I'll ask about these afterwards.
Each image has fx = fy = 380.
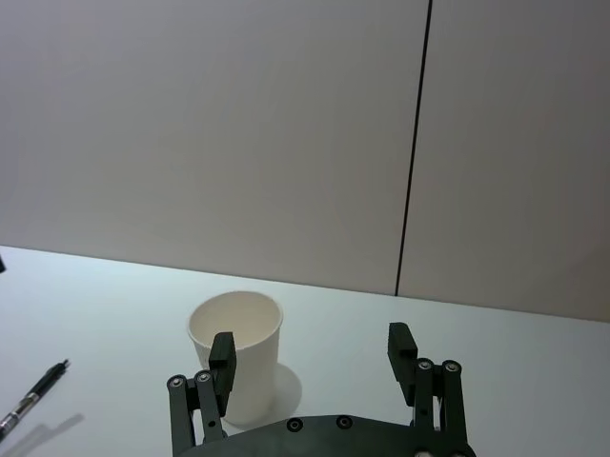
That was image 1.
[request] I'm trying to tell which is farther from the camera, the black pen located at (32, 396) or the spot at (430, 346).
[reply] spot at (430, 346)
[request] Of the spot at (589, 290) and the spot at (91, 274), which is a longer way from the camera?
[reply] spot at (91, 274)
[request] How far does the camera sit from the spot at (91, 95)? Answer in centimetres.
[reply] 53.4
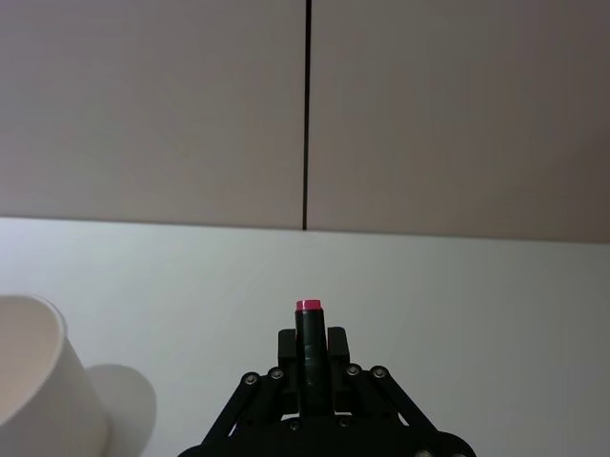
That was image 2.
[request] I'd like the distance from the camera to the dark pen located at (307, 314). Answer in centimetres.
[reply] 15.6
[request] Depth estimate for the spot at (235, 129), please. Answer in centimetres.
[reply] 34.3
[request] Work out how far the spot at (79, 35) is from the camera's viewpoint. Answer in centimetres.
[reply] 29.1
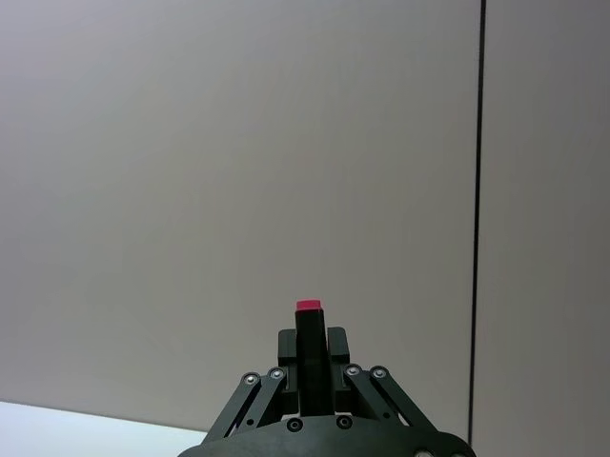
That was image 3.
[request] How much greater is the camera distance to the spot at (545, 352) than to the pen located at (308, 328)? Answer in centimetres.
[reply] 21.1
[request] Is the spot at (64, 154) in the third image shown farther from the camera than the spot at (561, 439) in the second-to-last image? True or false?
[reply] True
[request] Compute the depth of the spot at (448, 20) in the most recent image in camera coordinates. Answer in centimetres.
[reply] 31.5
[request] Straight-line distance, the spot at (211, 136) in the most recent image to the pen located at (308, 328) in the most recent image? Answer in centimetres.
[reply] 30.1
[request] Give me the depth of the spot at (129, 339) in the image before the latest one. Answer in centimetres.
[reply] 32.1
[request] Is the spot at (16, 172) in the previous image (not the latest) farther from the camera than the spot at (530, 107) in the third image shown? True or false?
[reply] True
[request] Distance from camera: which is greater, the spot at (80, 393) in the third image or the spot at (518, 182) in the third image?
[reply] spot at (80, 393) in the third image
